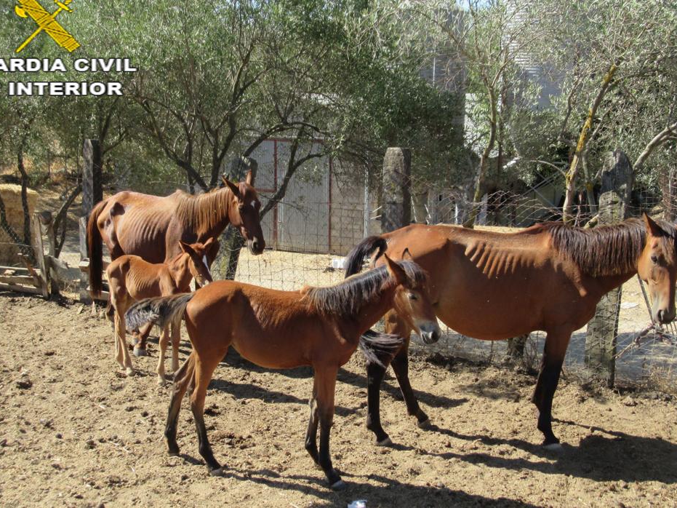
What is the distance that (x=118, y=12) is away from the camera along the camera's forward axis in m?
8.99

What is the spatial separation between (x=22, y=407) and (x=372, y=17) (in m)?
6.01

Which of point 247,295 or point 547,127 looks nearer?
point 247,295

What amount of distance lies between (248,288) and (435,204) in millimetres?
4768

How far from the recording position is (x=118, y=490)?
13.8 feet

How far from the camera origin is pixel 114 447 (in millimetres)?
4858

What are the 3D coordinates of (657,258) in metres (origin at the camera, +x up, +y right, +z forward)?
(-0.03, 2.50, 4.67)

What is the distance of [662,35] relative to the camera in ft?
24.2

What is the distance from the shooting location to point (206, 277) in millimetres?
5994

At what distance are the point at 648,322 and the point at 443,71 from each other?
17.0 feet

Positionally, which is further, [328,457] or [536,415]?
[536,415]

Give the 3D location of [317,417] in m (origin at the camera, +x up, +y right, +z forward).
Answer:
(-1.22, -0.16, 4.47)

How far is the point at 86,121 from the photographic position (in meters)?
10.6

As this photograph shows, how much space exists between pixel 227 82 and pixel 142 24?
1.41m

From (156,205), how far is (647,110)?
6.97 meters

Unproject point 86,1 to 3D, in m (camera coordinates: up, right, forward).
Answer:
(3.85, -3.85, 9.19)

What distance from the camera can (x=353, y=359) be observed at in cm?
710

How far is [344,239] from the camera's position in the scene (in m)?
15.1

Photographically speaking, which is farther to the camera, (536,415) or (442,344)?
(442,344)

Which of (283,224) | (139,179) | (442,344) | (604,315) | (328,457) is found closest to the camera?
(328,457)

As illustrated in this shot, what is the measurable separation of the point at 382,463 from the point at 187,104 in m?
6.31

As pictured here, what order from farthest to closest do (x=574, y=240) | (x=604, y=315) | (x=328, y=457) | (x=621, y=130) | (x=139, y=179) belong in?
(x=139, y=179) → (x=621, y=130) → (x=604, y=315) → (x=574, y=240) → (x=328, y=457)

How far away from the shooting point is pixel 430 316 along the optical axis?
4.15 meters
